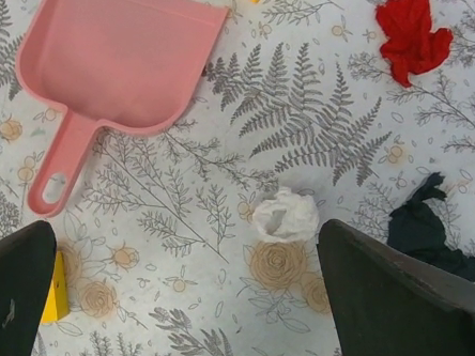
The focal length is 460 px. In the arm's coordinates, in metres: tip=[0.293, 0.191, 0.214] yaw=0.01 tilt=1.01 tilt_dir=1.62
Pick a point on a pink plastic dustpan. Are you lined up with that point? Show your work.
Pink plastic dustpan: pixel (116, 48)
Where the gripper would land, going straight down: (208, 234)
Gap right in the image ≈ -0.073 m
Gap up in the image ≈ 0.151 m
Image right, in the arm's axes = (cos(yaw), sin(yaw)) = (cos(0.01), sin(0.01)) = (1.000, 0.010)
Image up, in the arm's axes = (-sin(yaw), cos(yaw)) = (-0.010, 1.000)
Move = gap right × image right + gap up × image up = -0.073 × (1.000, 0.010) + 0.151 × (-0.010, 1.000) = (-0.075, 0.150) m
New position = tip + move = (0.293, 0.191) + (-0.075, 0.150) = (0.218, 0.341) m
Distance to move = √((-0.075)² + 0.150²) = 0.168 m
Lined up (within 0.02 m)? 0.168 ≥ 0.02, so no
